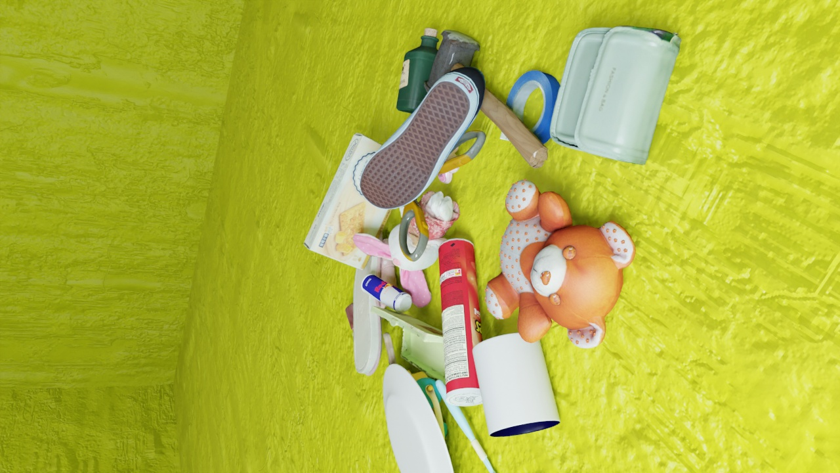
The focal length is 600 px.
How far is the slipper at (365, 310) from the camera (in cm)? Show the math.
Edges: (377, 257), (364, 374)
Physical size across the line of sight ~ 20.3 cm
Size in the image = sqrt((377 - 364)**2 + (374 - 257)**2) = 118 px
Distance = focal length * physical size / size in the image = 600 * 20.3 / 118 = 103.2 cm
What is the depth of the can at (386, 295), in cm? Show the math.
Edges: (362, 281), (410, 307)
Physical size across the line of sight ~ 8.6 cm
Size in the image = sqrt((410 - 362)**2 + (307 - 281)**2) = 55 px
Distance = focal length * physical size / size in the image = 600 * 8.6 / 55 = 93.8 cm
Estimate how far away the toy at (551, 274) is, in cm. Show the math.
Edges: (569, 208), (521, 337)
Physical size across the line of sight ~ 14.5 cm
Size in the image = sqrt((569 - 521)**2 + (337 - 208)**2) = 138 px
Distance = focal length * physical size / size in the image = 600 * 14.5 / 138 = 63.0 cm
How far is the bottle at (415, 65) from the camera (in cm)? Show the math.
Edges: (427, 28), (405, 112)
Physical size across the line of sight ~ 13.7 cm
Size in the image = sqrt((427 - 405)**2 + (112 - 28)**2) = 87 px
Distance = focal length * physical size / size in the image = 600 * 13.7 / 87 = 94.5 cm
